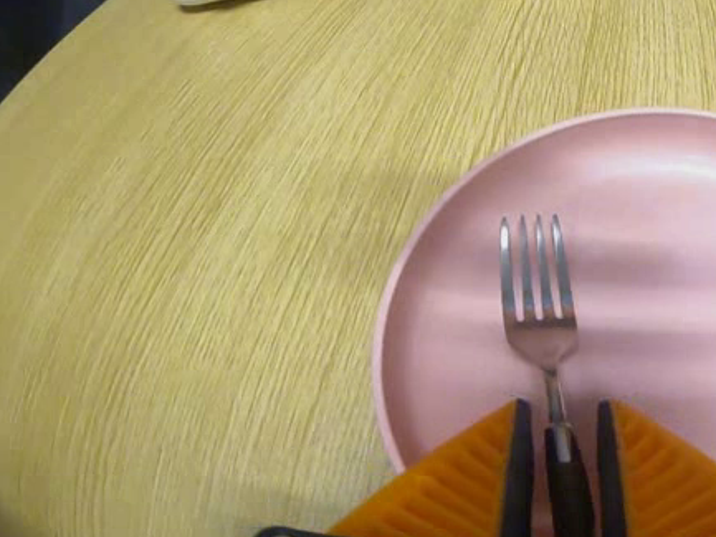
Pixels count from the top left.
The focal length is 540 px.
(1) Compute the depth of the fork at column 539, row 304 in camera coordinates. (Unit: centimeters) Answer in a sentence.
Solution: The z-distance from the camera to the fork at column 539, row 304 is 17.0 centimeters.
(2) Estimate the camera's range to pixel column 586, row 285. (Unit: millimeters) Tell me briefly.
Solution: Pixel column 586, row 285 sits 173 millimeters from the camera.
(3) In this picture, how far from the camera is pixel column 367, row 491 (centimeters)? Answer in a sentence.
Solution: Measured from the camera, pixel column 367, row 491 is 16.0 centimeters away.
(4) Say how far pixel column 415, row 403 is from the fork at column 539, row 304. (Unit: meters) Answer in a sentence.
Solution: The real-world distance between pixel column 415, row 403 and the fork at column 539, row 304 is approximately 0.055 meters.
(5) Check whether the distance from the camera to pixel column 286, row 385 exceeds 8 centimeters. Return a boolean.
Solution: true
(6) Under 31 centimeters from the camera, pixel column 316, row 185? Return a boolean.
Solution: true
